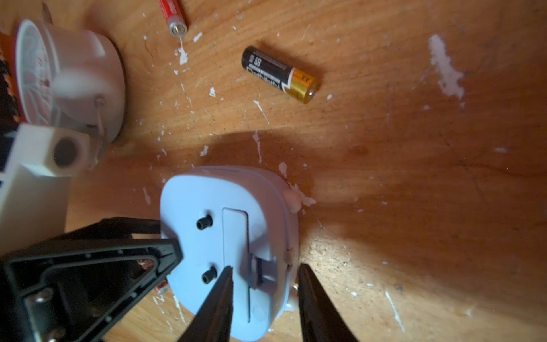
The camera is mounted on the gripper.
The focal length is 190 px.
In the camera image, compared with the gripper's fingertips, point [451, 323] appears lower.
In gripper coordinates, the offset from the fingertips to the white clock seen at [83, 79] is 15.8 cm left, 7.7 cm up and 11.2 cm forward.
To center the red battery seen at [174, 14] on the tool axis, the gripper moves 7.3 cm left and 11.9 cm up.
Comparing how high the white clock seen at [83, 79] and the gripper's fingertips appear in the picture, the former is higher.
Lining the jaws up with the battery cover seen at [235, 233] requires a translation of 1.8 cm left and 1.3 cm up.
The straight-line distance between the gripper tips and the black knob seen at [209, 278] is 3.6 cm.
